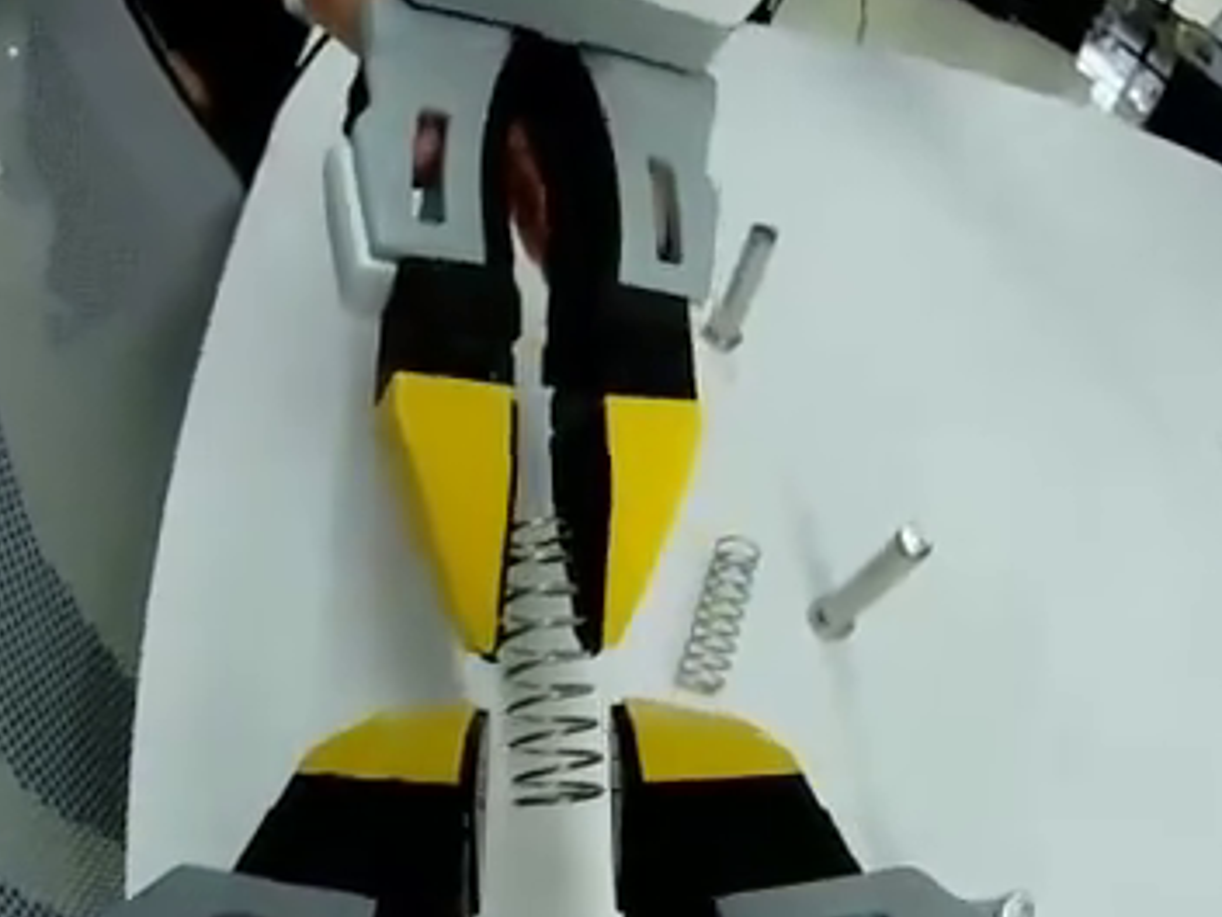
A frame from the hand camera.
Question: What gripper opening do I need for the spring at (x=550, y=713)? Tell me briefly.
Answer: 0.015m wide.

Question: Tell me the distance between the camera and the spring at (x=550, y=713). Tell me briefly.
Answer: Looks like 0.120m.

